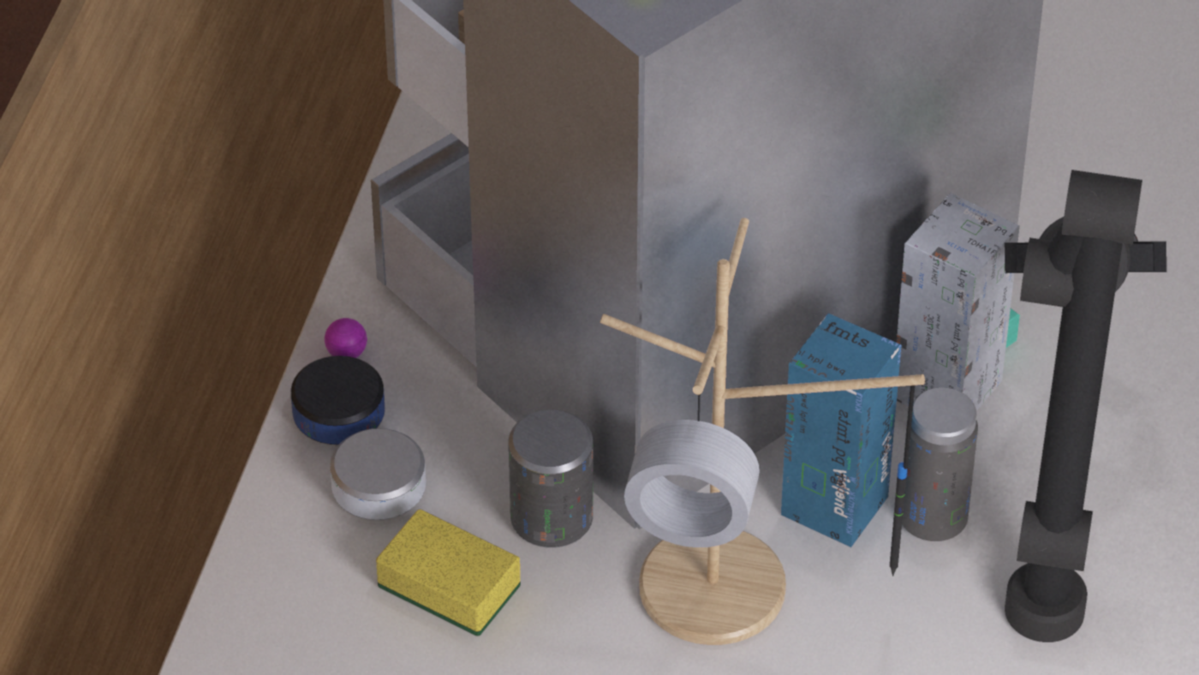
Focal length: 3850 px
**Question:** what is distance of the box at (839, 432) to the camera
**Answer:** 3.32 m

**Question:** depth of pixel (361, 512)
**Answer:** 3.43 m

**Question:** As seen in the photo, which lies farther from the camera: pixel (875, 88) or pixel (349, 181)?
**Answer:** pixel (349, 181)

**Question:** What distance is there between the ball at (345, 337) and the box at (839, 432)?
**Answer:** 0.50 m

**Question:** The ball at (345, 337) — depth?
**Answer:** 3.54 m

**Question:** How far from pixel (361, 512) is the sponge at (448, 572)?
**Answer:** 0.12 m

